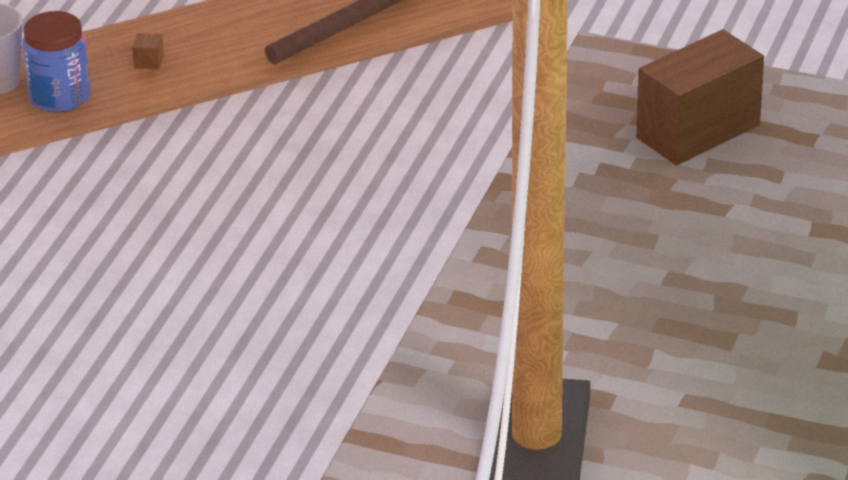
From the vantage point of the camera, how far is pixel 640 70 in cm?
197.0

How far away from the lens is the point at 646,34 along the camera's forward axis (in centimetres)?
375.9

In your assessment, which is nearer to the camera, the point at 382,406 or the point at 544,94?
the point at 544,94

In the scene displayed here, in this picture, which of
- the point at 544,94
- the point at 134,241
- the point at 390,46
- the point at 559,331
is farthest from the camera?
the point at 390,46

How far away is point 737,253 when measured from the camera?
1906 millimetres

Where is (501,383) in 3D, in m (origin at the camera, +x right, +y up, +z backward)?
(0.037, -0.068, -1.464)

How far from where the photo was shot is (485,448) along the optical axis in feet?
4.670

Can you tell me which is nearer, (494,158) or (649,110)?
(649,110)

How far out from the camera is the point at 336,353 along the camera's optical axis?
3.287 metres

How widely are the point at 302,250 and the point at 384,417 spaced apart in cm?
164.7

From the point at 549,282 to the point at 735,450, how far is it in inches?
6.79

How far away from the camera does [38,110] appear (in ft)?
11.909

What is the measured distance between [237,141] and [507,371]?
82.38 inches

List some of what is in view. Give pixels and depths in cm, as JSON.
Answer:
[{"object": "block", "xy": [699, 96], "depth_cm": 195.9}]

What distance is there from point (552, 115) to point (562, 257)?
0.327 feet

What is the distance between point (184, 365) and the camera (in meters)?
3.275

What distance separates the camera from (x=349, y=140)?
3.594 m

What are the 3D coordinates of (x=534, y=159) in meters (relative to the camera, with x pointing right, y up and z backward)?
(0.058, 0.042, -1.620)
